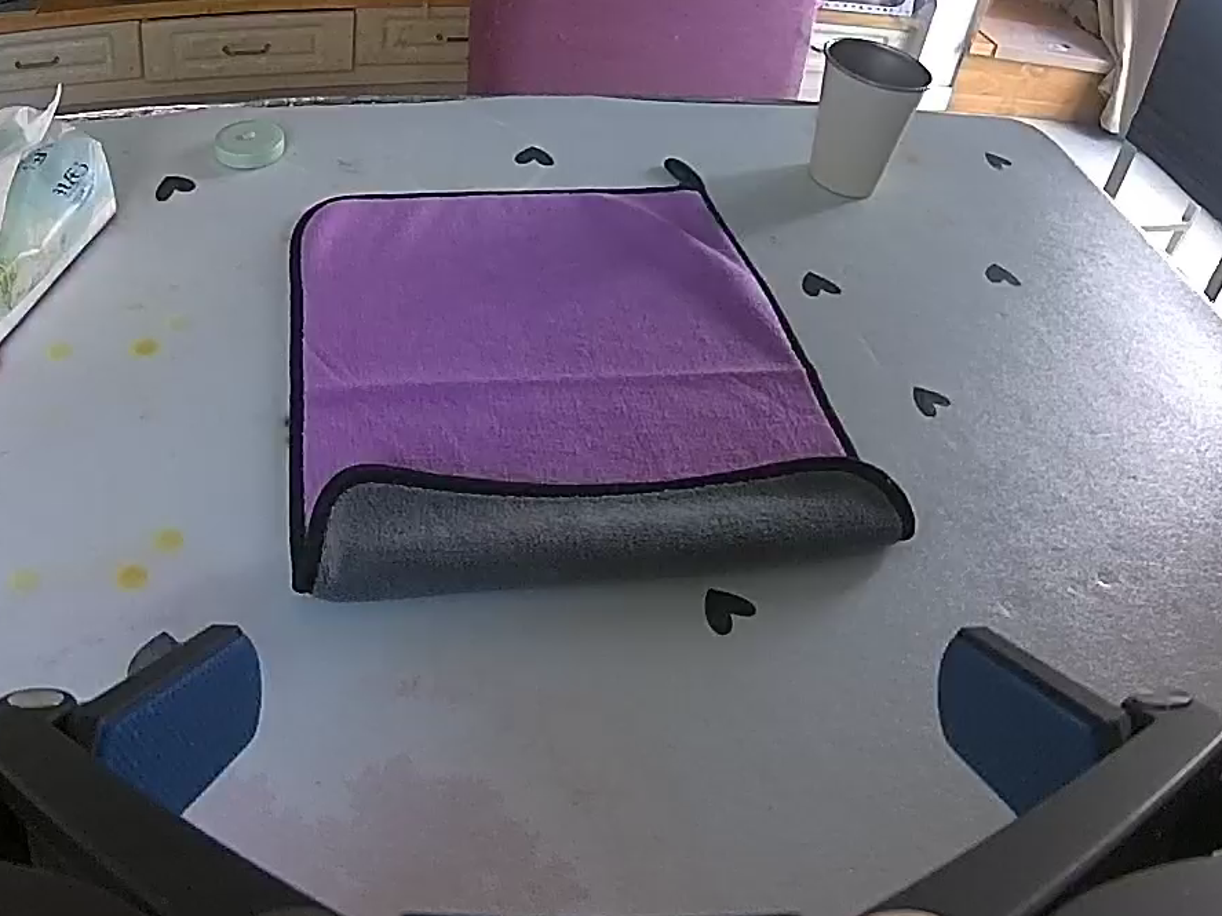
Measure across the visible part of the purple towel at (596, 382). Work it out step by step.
Physical size ≈ 29.6 cm
Edge pixels: (292, 401), (809, 369)
Size in pixels = sqrt((809 - 292)^2 + (401 - 369)^2) = 518 px
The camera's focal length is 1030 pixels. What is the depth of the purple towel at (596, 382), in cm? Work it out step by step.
Depth = focal length * physical size / size in pixels = 1030 * 29.6 / 518 = 58.9 cm
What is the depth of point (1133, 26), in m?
2.689
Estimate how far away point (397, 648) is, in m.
0.430
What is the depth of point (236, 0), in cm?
205.4
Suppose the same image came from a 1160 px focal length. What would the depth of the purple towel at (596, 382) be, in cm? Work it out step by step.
Depth = focal length * physical size / size in pixels = 1160 * 29.6 / 518 = 66.3 cm
